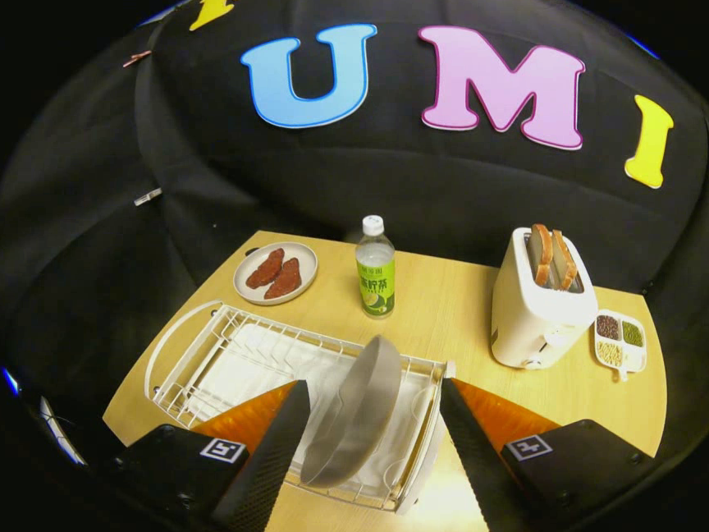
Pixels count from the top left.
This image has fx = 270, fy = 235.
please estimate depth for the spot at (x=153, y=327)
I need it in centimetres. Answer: 75.7
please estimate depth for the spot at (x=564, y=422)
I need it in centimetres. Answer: 23.4
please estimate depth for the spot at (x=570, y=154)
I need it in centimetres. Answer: 36.8
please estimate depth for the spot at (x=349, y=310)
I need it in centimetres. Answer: 47.8
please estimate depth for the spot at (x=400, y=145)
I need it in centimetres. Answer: 49.3
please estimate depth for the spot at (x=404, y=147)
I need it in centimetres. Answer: 49.3
